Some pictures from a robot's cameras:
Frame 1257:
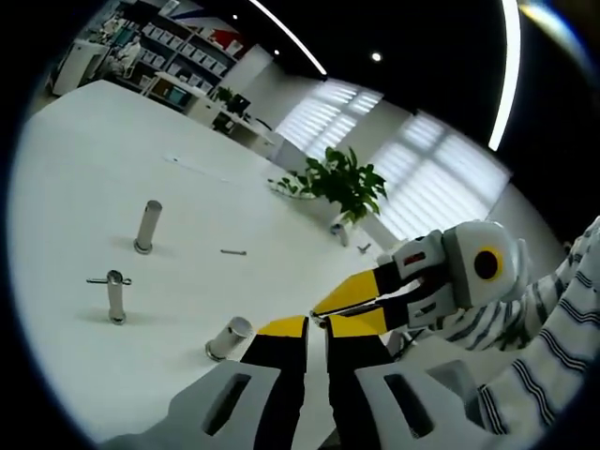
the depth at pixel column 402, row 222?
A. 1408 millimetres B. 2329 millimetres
B.
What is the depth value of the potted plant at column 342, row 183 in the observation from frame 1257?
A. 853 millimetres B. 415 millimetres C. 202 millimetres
A.
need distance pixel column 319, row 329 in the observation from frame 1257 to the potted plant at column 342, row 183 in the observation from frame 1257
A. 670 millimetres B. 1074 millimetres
A.
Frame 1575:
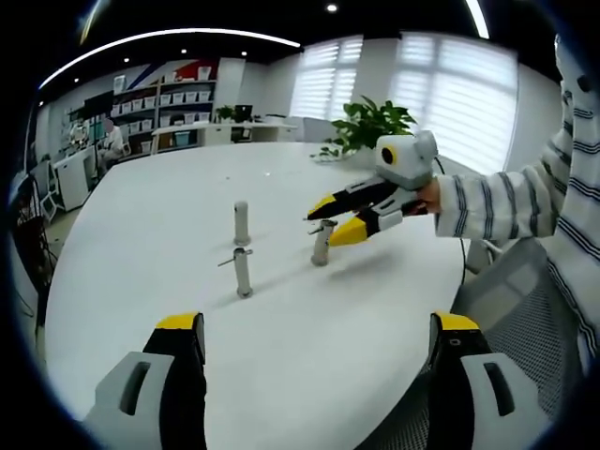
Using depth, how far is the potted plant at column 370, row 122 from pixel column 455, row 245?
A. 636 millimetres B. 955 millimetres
A.
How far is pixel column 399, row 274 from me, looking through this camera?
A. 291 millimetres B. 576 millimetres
A.
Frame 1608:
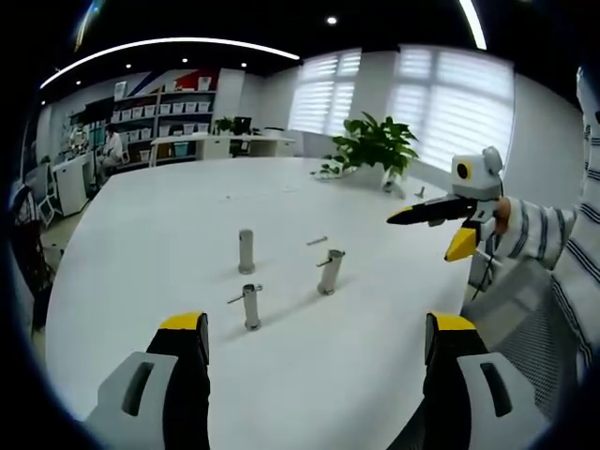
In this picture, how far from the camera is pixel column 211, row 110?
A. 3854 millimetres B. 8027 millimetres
A.
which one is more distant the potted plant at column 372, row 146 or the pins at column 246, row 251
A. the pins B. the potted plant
B.
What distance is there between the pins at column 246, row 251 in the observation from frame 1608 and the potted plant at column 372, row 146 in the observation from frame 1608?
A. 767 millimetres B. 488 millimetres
A.
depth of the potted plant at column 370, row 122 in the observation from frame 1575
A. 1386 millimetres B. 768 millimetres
B.
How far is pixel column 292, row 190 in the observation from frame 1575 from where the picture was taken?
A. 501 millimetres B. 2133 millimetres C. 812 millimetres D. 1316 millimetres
A.
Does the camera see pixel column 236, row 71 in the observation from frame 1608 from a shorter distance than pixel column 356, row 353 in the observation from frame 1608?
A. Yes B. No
B.
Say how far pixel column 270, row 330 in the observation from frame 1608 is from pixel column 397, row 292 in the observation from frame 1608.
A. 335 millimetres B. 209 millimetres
B.
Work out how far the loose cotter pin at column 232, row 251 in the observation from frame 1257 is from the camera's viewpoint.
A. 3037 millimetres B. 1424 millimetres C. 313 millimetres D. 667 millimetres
C.
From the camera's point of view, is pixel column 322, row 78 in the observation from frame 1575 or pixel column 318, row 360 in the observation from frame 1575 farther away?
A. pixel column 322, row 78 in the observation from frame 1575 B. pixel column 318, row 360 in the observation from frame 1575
A.
